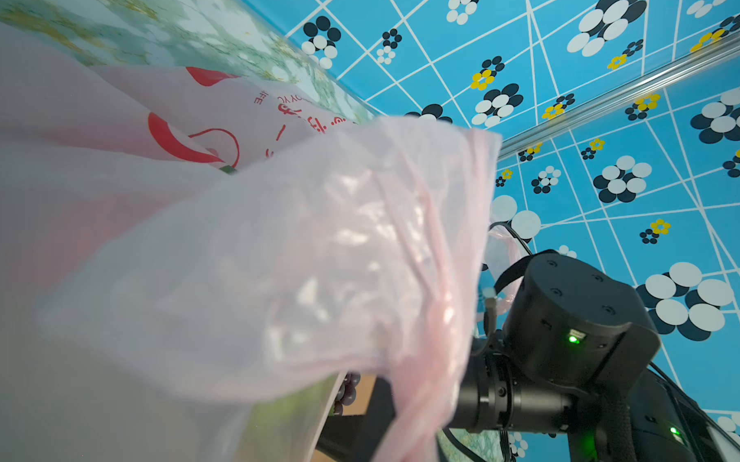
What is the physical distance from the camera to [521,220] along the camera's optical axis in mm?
752

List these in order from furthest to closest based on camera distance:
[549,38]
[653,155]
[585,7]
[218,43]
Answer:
[653,155] → [549,38] → [585,7] → [218,43]

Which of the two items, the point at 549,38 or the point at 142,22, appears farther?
the point at 549,38

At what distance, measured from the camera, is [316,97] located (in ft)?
1.553

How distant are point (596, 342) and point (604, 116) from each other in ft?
2.530

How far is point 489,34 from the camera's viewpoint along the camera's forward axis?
0.494 metres

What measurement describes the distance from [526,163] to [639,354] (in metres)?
0.732

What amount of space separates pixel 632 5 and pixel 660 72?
0.230 meters

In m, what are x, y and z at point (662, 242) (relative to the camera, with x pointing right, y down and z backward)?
(0.639, 0.025, -0.547)

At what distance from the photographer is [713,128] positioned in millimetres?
512

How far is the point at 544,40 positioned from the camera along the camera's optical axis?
0.506 m

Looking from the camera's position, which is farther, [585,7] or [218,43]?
[585,7]

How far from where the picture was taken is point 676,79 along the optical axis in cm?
55.8

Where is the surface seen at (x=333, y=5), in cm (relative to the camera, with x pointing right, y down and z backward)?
(-6.1, -35.4, -44.3)

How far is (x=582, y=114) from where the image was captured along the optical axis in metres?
0.667

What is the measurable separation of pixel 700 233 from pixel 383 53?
2.420ft

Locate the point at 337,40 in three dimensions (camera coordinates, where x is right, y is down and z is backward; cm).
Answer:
(-5.9, -33.3, -49.6)

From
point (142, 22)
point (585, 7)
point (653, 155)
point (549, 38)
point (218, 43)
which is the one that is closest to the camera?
point (142, 22)

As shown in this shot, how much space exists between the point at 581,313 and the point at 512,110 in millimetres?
679

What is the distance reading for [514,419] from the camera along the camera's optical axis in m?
0.191

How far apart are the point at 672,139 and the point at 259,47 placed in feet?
2.857

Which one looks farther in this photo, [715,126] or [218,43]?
[715,126]

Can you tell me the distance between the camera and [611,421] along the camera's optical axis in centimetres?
16.6
